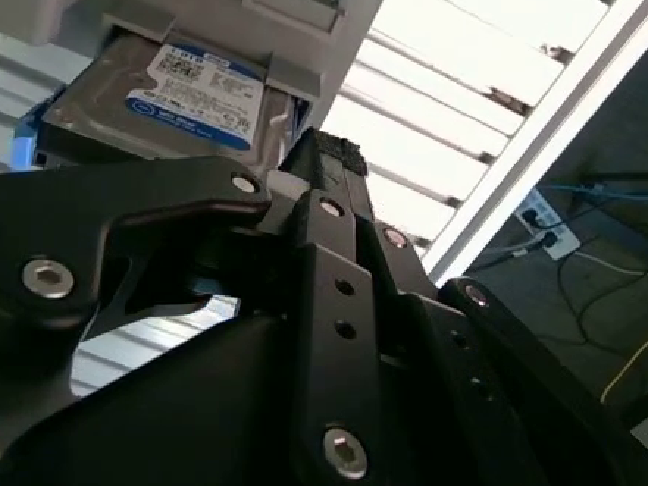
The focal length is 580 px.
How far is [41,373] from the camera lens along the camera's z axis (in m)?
0.07

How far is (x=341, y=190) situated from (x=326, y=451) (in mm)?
84

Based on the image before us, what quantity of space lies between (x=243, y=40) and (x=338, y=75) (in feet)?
0.20

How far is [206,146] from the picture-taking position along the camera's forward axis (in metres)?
0.24

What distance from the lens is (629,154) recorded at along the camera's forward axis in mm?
1321

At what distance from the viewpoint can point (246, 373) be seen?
82 mm

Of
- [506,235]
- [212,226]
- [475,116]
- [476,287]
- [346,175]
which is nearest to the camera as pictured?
[212,226]

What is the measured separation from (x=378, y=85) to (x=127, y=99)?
0.571 feet

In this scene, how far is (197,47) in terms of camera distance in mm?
325

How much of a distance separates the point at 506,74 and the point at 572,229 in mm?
1176

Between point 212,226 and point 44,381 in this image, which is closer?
point 44,381

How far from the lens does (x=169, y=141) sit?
23.5 cm

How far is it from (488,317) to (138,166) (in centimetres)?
7.4

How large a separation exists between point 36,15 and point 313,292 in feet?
0.56

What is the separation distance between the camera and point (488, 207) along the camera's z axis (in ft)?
1.39

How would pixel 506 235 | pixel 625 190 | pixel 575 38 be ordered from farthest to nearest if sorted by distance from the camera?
1. pixel 506 235
2. pixel 625 190
3. pixel 575 38

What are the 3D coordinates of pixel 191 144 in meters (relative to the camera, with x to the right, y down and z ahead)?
(-0.056, -0.042, 0.241)

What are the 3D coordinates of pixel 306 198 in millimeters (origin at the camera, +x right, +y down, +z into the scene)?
(-4, -10, 126)

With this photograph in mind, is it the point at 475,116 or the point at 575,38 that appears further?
the point at 475,116

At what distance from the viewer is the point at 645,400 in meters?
1.82

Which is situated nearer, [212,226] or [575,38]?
[212,226]

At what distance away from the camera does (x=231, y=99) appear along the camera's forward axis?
0.29 metres

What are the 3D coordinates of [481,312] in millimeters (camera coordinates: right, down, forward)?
(31, 14, 120)
